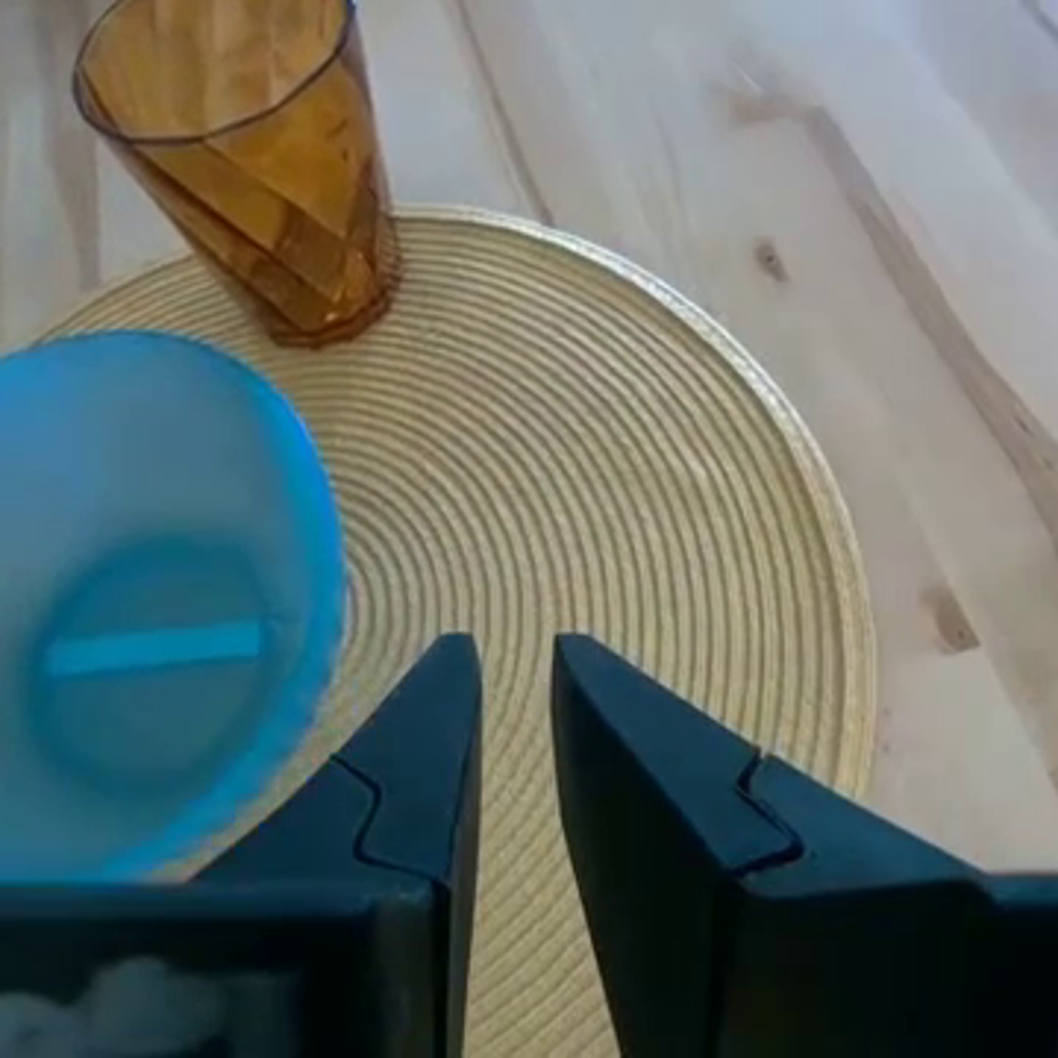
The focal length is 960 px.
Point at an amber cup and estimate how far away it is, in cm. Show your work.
Position in the image: (221, 83)
Edges: (146, 185), (377, 144)
Apparent size = sqrt((377 - 146)^2 + (185 - 144)^2) = 235 px
Real size ≈ 7.4 cm
Depth = focal length * real size / apparent size = 960 * 7.4 / 235 = 30.2 cm
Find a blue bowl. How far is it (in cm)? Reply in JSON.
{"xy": [57, 627], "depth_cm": 33.0}
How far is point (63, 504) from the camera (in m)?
0.327
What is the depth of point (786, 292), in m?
0.337
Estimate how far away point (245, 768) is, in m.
0.232
